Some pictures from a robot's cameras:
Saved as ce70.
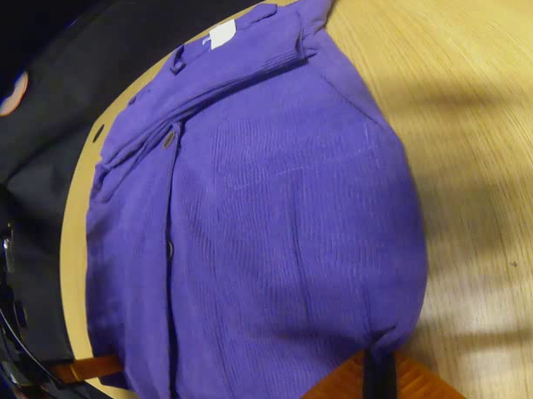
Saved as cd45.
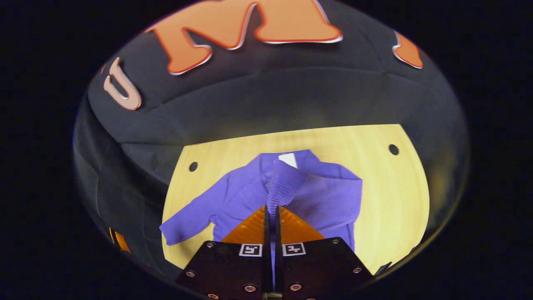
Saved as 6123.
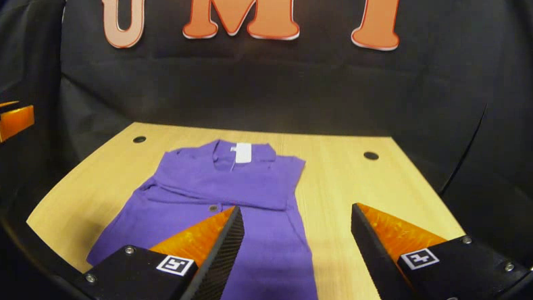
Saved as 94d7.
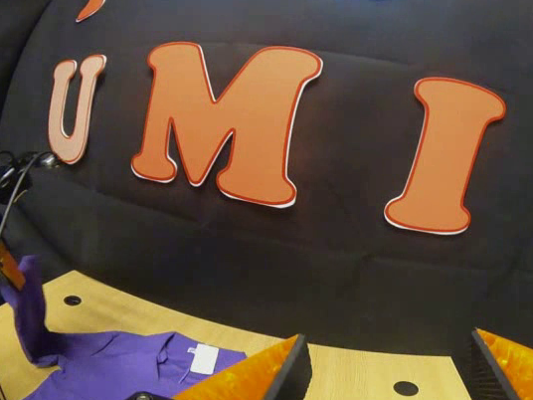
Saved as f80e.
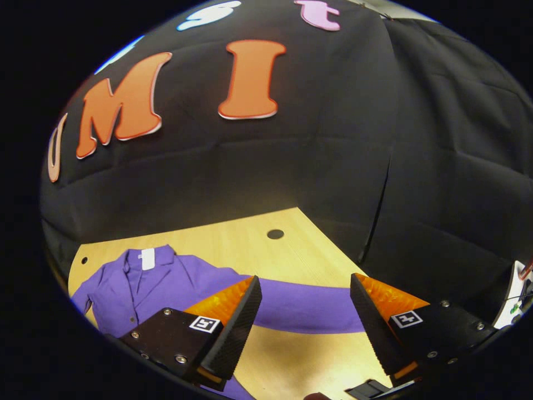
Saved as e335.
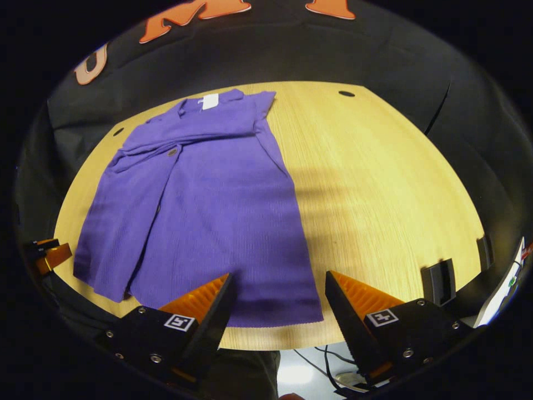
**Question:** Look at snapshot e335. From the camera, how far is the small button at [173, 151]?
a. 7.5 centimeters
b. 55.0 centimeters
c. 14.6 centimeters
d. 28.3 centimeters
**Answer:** d. 28.3 centimeters

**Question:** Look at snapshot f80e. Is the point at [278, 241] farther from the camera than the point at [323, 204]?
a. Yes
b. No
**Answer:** b. No

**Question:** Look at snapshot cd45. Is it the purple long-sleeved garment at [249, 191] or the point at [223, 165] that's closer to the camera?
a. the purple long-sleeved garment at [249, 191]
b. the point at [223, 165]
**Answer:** a. the purple long-sleeved garment at [249, 191]

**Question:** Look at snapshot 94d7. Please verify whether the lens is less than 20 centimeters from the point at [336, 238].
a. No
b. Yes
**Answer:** a. No

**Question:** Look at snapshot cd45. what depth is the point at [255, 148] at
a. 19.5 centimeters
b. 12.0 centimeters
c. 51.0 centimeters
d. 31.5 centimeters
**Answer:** c. 51.0 centimeters

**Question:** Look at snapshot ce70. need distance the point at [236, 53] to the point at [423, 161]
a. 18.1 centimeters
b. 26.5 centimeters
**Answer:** b. 26.5 centimeters

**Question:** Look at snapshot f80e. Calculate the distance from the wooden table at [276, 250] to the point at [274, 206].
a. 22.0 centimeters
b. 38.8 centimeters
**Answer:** a. 22.0 centimeters

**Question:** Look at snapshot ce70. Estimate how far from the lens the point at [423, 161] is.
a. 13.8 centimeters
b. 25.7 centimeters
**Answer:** a. 13.8 centimeters

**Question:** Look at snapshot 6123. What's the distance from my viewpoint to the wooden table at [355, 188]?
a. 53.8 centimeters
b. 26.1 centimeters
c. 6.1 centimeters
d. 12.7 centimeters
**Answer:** a. 53.8 centimeters

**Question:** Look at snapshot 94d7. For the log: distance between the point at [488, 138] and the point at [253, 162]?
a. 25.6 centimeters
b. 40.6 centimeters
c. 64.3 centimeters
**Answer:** b. 40.6 centimeters

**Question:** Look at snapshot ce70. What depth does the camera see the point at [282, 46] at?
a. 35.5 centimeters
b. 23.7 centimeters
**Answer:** b. 23.7 centimeters

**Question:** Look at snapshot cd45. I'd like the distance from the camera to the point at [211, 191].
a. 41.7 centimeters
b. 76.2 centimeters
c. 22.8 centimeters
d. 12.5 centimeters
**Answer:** a. 41.7 centimeters

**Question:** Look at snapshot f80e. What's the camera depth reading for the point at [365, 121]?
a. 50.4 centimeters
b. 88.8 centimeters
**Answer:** a. 50.4 centimeters

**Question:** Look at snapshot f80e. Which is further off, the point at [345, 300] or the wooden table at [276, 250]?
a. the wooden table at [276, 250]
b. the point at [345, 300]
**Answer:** a. the wooden table at [276, 250]

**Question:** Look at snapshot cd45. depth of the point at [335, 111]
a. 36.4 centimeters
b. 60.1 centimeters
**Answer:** a. 36.4 centimeters

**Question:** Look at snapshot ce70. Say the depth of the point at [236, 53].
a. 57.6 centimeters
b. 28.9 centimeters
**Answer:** b. 28.9 centimeters

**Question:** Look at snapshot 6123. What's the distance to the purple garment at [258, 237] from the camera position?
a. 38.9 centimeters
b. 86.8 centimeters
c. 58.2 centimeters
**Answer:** a. 38.9 centimeters

